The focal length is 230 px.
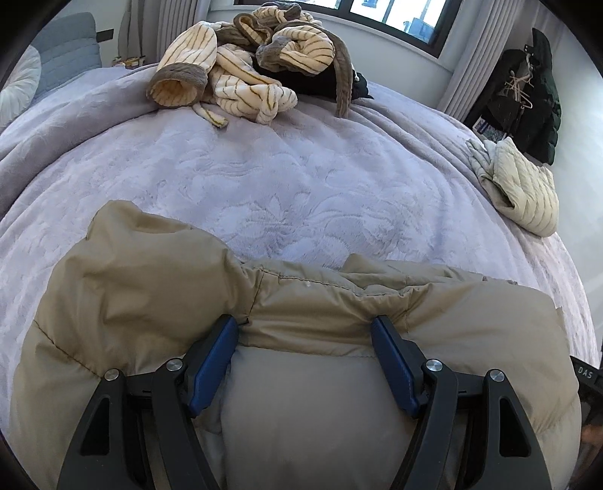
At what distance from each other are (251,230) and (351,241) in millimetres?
79

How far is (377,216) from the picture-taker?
0.21 m

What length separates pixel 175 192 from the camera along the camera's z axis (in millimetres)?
187

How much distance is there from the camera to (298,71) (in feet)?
1.03

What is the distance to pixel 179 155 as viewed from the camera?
22.2cm

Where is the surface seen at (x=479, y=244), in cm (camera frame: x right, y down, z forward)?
(22.3, -1.6, 23.5)

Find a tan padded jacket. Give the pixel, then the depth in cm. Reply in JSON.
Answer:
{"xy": [143, 286], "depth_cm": 8.9}

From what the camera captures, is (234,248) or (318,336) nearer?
(318,336)

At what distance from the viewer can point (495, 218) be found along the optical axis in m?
0.30

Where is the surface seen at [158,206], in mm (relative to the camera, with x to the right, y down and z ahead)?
(-128, -45, 173)

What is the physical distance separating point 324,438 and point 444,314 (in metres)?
0.10

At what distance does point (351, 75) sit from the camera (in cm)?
32.5

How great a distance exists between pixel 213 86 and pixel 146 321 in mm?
393

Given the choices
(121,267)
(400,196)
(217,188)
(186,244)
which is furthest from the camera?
(400,196)

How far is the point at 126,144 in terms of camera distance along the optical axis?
225 millimetres

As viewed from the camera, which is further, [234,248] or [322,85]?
[322,85]

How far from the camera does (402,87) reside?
1.04m

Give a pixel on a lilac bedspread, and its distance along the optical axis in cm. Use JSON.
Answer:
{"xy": [286, 176], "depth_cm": 22.7}

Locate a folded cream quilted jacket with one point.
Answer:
(524, 192)

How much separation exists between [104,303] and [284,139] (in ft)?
0.90
